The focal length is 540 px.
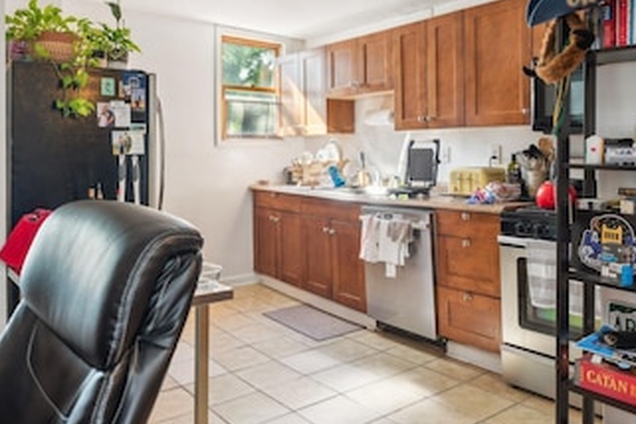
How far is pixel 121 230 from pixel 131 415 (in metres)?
0.34

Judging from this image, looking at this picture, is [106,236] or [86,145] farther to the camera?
[86,145]

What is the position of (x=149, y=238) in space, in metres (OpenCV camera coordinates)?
(-0.32, 0.05, 0.99)

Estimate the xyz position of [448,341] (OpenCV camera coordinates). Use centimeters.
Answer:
(82, 81, 359)

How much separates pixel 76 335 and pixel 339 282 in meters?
3.29

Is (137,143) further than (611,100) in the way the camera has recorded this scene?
Yes

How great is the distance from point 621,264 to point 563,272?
0.19 metres

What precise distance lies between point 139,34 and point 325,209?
212cm

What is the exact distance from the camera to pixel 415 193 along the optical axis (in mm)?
4102

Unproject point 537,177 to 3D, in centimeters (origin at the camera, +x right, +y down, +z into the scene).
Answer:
(138, -24, 351)

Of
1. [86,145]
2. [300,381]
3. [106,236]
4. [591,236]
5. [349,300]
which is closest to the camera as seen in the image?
[106,236]

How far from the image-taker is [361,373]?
331cm

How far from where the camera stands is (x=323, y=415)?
2.79 m

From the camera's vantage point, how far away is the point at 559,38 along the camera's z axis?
74.3 inches

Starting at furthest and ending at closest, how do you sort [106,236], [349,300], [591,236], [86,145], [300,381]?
[349,300] → [300,381] → [86,145] → [591,236] → [106,236]

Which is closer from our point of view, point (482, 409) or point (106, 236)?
point (106, 236)

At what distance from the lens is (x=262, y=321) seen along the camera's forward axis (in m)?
4.18

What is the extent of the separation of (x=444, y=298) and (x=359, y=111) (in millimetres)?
2133

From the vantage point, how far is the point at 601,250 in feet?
5.99

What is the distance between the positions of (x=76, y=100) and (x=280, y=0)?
6.77 feet

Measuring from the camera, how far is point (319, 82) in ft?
16.0

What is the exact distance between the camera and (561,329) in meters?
1.93

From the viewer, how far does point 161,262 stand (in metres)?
0.98
